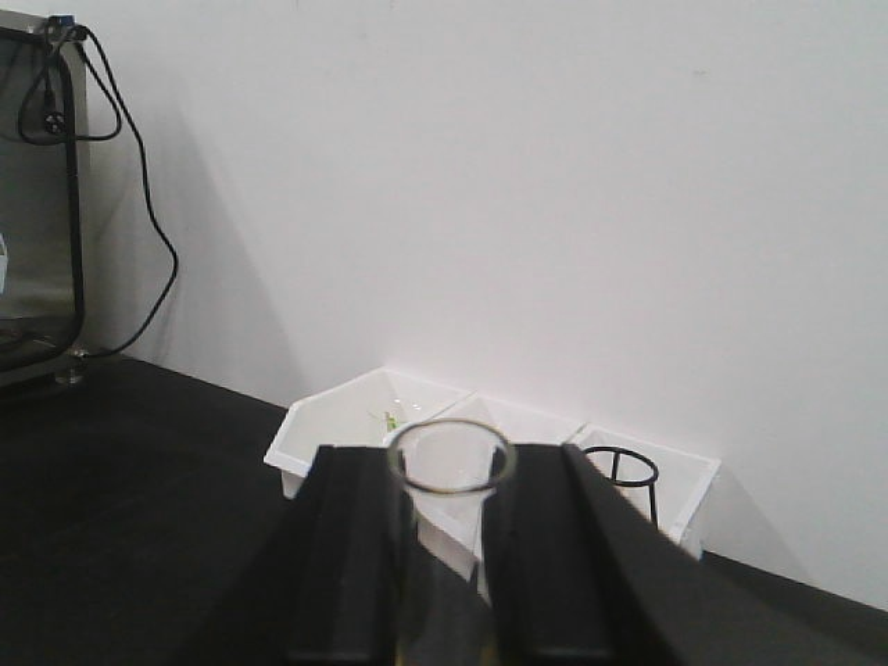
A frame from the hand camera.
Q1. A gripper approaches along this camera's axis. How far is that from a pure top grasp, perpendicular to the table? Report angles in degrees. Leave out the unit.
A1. 74

